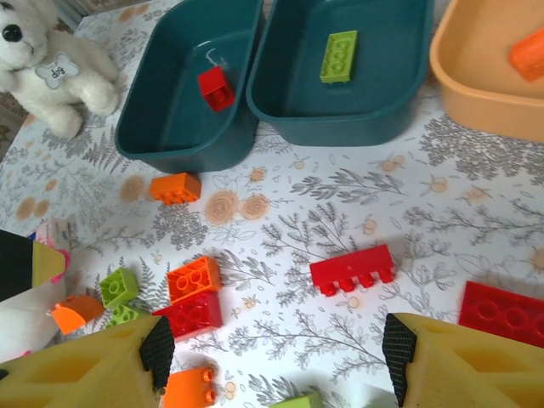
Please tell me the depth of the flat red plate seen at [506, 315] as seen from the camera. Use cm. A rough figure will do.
22
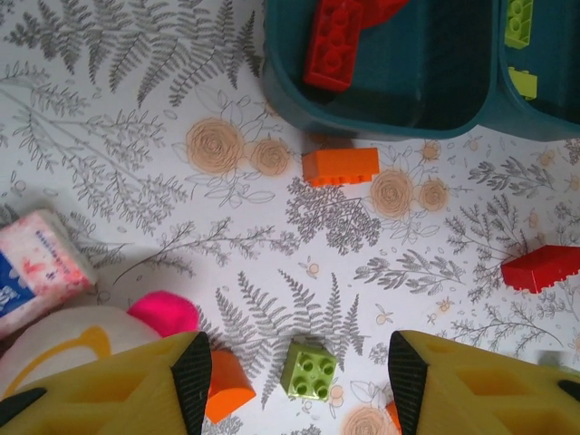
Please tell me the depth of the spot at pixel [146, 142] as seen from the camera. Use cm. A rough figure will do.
24
